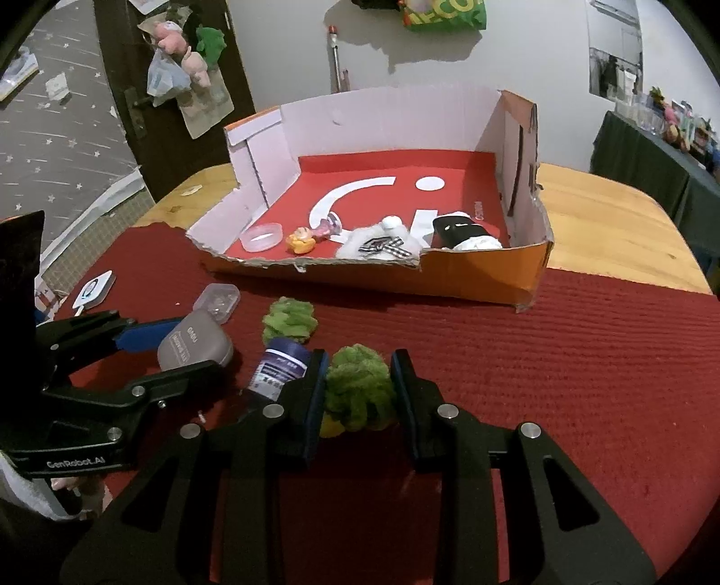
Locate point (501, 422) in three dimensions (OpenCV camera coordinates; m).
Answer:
(0.069, 0.062, 0.112)

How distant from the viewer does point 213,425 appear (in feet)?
0.438

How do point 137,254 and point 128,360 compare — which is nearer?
point 128,360

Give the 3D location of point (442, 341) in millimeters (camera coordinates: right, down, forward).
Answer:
(47, 27, 149)

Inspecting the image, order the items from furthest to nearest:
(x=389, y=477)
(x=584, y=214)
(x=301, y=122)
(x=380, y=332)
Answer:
1. (x=301, y=122)
2. (x=584, y=214)
3. (x=380, y=332)
4. (x=389, y=477)

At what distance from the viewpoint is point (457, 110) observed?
0.741 ft

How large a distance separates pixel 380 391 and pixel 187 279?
0.229 m

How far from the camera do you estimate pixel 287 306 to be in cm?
15.8

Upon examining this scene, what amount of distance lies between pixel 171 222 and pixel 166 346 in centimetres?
31.5

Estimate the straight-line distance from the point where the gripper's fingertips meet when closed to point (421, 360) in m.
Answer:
0.036

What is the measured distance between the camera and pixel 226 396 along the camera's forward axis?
0.481 ft

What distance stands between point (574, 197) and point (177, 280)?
0.444 metres

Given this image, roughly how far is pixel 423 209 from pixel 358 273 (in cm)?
12.5

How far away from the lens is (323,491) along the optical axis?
4.11 inches

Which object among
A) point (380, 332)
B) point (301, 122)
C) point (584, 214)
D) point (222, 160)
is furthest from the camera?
point (222, 160)

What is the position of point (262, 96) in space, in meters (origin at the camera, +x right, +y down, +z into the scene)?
(-0.497, -1.023, 1.130)

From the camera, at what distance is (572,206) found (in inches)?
8.89

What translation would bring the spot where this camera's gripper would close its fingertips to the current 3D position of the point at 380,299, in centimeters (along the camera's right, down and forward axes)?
(1.3, -3.2, 4.8)

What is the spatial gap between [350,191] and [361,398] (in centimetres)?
23.9

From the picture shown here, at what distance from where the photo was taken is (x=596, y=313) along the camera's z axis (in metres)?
0.135

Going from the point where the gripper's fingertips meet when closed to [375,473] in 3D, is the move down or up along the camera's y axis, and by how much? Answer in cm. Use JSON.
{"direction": "down", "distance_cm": 4.5}

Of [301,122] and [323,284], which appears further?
[301,122]

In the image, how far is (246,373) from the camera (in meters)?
0.156

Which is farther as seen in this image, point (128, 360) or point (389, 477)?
point (128, 360)

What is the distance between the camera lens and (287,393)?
0.286 feet

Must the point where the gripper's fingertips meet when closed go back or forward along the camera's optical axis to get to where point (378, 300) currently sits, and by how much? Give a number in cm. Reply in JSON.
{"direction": "forward", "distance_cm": 4.8}

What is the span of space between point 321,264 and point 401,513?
0.127 meters
